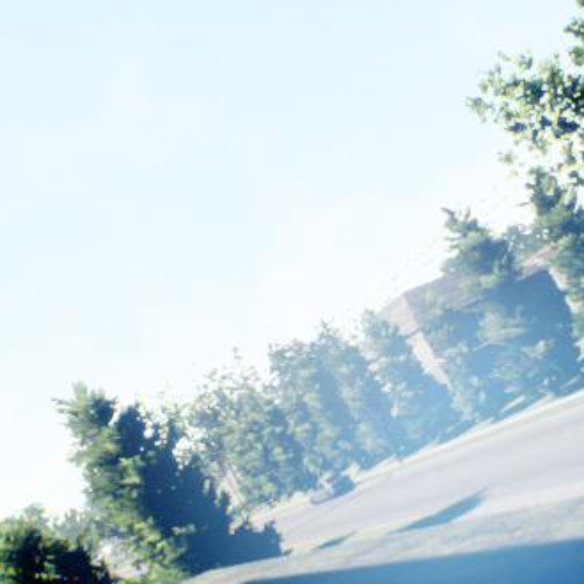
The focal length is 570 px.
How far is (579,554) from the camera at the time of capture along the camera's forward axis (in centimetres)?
267

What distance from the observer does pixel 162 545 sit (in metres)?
19.6

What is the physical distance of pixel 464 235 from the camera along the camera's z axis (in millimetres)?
31983

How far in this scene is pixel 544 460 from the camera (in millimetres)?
17922

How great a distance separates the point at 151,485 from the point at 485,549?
17666mm

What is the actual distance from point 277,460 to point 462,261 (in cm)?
3379

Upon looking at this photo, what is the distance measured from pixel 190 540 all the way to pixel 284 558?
412 inches

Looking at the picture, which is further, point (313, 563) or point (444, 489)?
point (444, 489)

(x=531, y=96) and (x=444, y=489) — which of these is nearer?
(x=444, y=489)

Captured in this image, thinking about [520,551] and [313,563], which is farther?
[313,563]

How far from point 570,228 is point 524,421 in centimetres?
986

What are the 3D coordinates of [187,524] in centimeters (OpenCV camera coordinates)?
(-347, 786, 1921)

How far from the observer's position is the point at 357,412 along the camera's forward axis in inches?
1736

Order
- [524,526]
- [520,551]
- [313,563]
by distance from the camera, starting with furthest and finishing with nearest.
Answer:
[313,563], [524,526], [520,551]

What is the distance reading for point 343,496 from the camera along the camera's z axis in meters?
39.7

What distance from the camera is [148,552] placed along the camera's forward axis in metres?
19.3

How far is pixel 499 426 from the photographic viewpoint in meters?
29.7

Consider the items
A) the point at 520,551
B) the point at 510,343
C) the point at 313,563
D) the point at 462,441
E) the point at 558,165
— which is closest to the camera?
the point at 520,551

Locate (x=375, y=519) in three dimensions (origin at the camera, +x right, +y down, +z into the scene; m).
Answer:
(3.81, 10.43, 24.83)

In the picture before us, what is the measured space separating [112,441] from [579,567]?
19.7 meters

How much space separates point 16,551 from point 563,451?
20659 mm

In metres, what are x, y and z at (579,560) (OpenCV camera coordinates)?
(1.47, 1.37, 2.58)

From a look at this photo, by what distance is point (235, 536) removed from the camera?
19377mm
